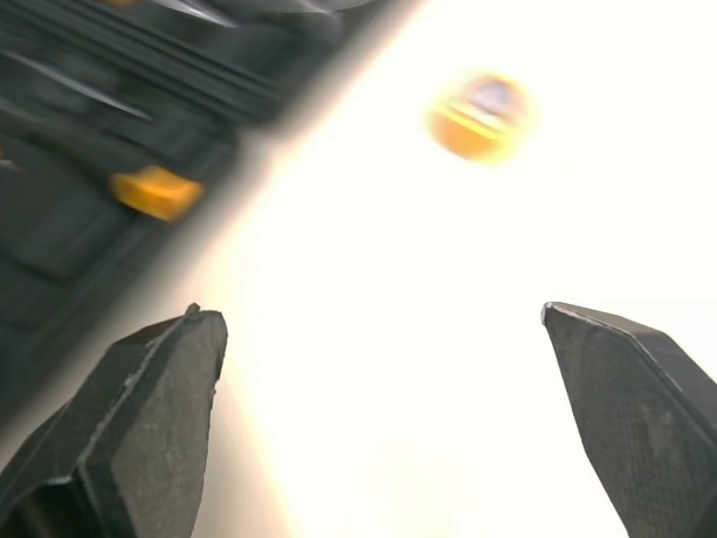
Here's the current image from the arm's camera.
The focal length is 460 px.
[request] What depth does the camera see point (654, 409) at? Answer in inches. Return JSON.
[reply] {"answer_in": 2.5}
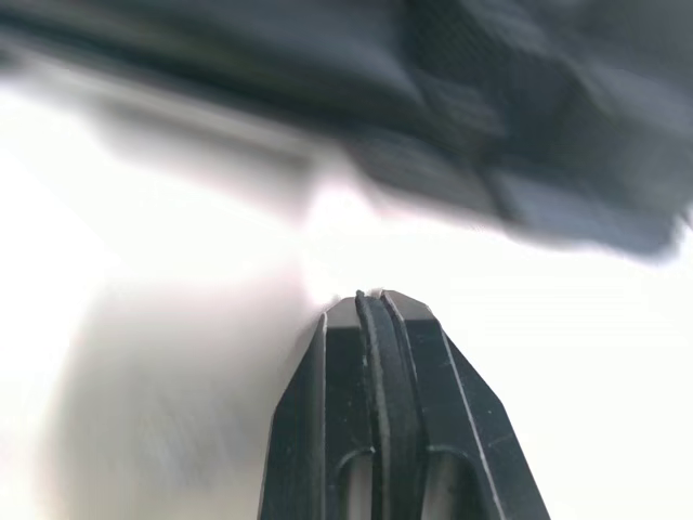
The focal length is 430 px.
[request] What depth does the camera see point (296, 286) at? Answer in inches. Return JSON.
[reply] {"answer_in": 3.8}
